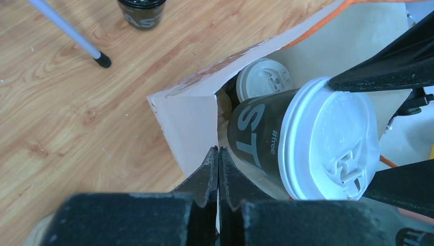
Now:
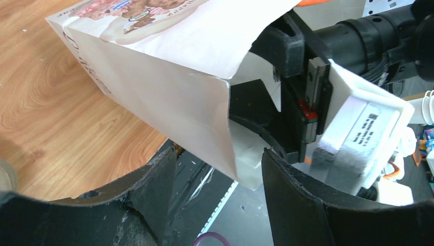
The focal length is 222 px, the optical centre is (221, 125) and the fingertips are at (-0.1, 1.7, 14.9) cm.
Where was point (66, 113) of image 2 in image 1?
[151, 177]
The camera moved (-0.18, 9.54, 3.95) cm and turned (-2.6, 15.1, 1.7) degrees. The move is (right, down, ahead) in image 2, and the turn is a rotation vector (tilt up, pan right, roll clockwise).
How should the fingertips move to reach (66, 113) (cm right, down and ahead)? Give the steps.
Same point in image 1: (151, 177)
Lens distortion: small
Corrected for the turn = (151, 177) rotated by (2.6, -15.1, -1.7) degrees = (82, 176)
Shift in y = 176 - 113 = 63 px
Pixels from centre = 176 - 125 = 51 px
Depth = (focal length · move down - pixels from centre · move ahead) / shift = (222 · 9.54 - 51 · 3.95) / 63 = (2117.88 - 201.45) / 63 = 1916.43 / 63 = 30.4 cm
Right of the camera ≈ -21.4 cm
Down from the camera ≈ -1.7 cm
Offset = (right, down, depth) - fingertips = (-21.4, -1.7, 30.4) - (-0.1, 1.7, 14.9) = (-21.3, -3.4, 15.5) cm
Is that point where the fingertips would close? no
